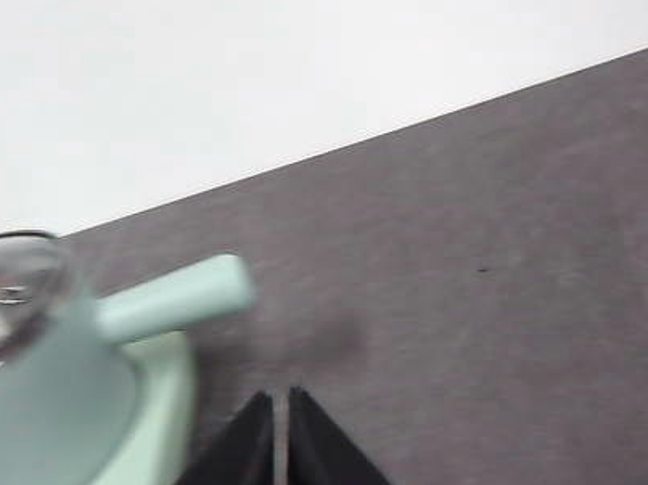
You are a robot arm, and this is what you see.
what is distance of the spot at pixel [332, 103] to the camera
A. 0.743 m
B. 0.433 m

A

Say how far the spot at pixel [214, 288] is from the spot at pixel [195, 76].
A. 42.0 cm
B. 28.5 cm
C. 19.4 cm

A

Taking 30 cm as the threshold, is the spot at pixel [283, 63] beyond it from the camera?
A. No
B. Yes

B

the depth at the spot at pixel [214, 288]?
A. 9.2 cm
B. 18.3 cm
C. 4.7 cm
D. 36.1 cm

D

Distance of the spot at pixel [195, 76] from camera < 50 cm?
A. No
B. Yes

A

